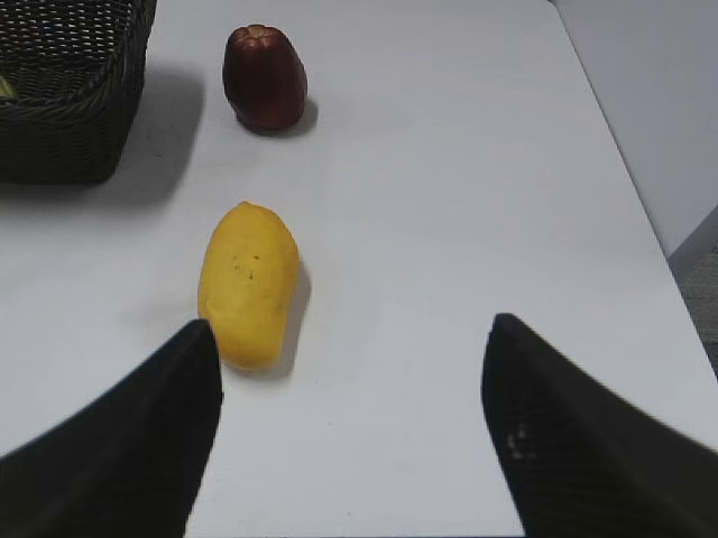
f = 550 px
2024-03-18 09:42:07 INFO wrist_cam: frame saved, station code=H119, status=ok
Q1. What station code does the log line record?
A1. H119

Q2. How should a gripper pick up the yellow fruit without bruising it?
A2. Grip its sides gently

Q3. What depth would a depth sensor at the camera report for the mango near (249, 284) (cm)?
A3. About 34.4 cm.

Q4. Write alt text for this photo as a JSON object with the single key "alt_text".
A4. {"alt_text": "A yellow fruit and a dark red fruit on a white table near a dark woven basket, seen between two black gripper fingers"}

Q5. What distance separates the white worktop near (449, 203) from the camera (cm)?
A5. About 45.6 cm.

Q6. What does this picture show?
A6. It shows a white table with a yellow fruit, a dark red fruit and part of a dark woven basket, with two black gripper fingers in the foreground.

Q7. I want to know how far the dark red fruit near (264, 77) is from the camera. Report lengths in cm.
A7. About 46.8 cm.

